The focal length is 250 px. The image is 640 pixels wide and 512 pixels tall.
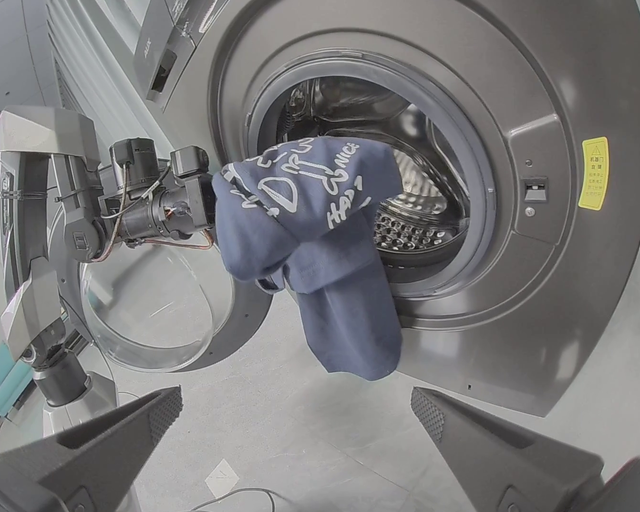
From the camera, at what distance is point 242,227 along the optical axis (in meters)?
0.168

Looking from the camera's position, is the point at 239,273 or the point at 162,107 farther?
the point at 162,107

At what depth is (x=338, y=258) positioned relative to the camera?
233 millimetres

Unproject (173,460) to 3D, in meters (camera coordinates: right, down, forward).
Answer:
(-0.450, 0.658, 0.553)

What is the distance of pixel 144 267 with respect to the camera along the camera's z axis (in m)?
0.363

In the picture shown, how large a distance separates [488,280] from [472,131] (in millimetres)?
159

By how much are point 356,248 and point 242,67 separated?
24.0 centimetres

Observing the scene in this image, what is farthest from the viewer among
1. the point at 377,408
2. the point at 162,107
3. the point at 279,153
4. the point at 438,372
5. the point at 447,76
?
the point at 377,408

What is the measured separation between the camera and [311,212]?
18.5 centimetres

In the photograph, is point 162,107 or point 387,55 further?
point 162,107

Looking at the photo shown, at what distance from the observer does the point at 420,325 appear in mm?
374

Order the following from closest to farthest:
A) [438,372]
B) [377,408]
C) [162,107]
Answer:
[162,107], [438,372], [377,408]

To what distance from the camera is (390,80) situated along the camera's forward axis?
0.169 metres

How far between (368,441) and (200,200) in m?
0.562

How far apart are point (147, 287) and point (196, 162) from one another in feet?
0.994

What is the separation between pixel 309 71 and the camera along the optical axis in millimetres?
196

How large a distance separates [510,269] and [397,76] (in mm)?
206

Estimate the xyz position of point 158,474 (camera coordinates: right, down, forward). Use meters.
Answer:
(-0.500, 0.710, 0.517)

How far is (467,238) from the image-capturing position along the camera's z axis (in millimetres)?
228

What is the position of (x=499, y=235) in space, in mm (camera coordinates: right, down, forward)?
(167, -20, 206)

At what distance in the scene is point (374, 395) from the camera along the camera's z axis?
541 mm

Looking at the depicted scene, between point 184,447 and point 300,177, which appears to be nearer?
point 300,177

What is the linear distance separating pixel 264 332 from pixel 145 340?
1.617 feet
